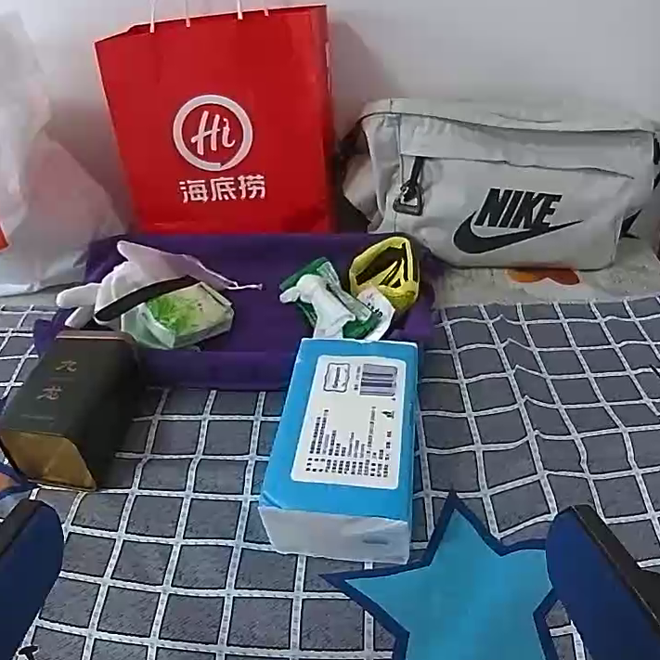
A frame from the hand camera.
the blue tissue pack at (338, 483) how wide
Answer:
8.9cm
I'm trying to tell which is farther from the camera, the purple tray at (213, 369) or the blue star at (467, 613).
Answer:
The purple tray
What depth would a depth sensor at the camera report for the blue tissue pack at (338, 483)?
Answer:
33.4cm
